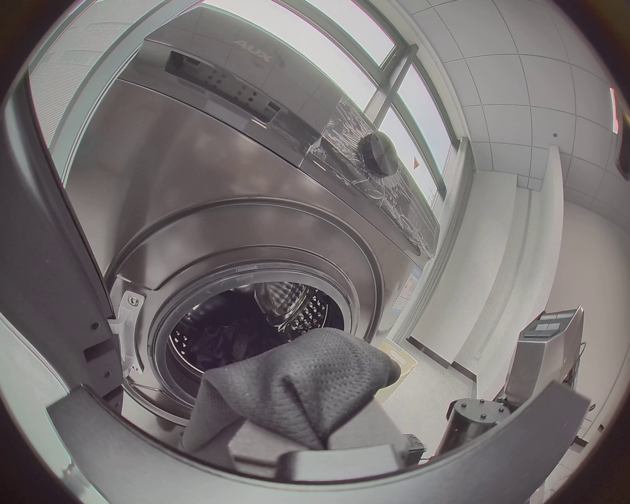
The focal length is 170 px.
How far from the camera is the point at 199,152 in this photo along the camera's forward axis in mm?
112

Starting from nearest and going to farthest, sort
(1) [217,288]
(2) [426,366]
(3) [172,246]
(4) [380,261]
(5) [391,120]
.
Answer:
1. (3) [172,246]
2. (1) [217,288]
3. (4) [380,261]
4. (5) [391,120]
5. (2) [426,366]

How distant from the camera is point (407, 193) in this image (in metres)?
0.245

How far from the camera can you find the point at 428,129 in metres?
1.335

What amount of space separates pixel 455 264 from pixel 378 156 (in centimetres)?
250.8

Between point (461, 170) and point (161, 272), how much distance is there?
2.638 metres

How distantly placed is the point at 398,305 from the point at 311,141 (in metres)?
0.358

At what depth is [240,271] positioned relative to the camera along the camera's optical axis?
6.43 inches

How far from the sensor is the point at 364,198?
0.201m

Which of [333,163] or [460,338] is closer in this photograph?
[333,163]

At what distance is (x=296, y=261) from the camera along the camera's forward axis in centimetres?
19.7

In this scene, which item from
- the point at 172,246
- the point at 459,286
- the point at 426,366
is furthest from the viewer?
the point at 459,286

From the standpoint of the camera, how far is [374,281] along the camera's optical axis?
0.900 feet

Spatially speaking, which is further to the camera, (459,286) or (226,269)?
(459,286)

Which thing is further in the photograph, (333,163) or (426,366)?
(426,366)

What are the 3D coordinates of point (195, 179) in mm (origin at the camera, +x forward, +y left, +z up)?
(119, 100, 60)

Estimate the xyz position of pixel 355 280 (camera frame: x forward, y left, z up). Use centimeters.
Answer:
(25.4, -6.2, -4.5)

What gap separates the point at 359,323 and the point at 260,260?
0.755ft

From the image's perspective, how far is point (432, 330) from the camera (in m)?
1.871

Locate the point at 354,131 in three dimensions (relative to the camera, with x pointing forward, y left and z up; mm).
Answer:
(169, -46, 138)

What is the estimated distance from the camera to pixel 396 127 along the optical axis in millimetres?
1136

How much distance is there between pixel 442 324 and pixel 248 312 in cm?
245.3

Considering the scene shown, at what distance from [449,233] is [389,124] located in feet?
4.797
